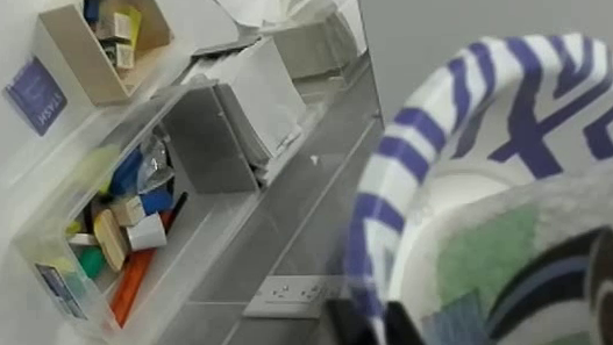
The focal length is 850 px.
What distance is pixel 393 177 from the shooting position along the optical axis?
0.175 meters

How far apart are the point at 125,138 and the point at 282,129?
25.6 centimetres

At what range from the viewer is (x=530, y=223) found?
0.186 m

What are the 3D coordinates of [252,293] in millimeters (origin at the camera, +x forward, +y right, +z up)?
(1049, -66, -150)

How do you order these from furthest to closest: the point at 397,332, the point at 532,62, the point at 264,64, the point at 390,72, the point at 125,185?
the point at 264,64
the point at 125,185
the point at 390,72
the point at 532,62
the point at 397,332

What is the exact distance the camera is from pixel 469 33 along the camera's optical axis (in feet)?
1.222

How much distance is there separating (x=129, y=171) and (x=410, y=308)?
0.929m

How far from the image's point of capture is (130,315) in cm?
106.1

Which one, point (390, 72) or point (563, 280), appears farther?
point (390, 72)

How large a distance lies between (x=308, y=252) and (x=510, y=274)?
35.30 inches

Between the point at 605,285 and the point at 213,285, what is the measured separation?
0.956 m

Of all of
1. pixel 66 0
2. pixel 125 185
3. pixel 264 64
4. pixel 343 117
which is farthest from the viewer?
pixel 343 117

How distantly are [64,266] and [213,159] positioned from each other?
0.321 m

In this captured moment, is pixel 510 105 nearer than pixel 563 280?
No

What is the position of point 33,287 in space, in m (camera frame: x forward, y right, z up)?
(0.972, -0.322, -0.135)

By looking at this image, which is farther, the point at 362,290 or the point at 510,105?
the point at 510,105

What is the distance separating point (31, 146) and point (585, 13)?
77.5 cm

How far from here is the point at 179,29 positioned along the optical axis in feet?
4.073

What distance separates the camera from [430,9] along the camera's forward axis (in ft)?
1.238

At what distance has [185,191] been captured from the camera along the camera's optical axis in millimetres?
1210

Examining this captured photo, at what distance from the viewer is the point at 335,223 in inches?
43.79

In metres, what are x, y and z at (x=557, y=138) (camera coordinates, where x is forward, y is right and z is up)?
(0.217, 0.060, 0.007)

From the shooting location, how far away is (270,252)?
1108 millimetres
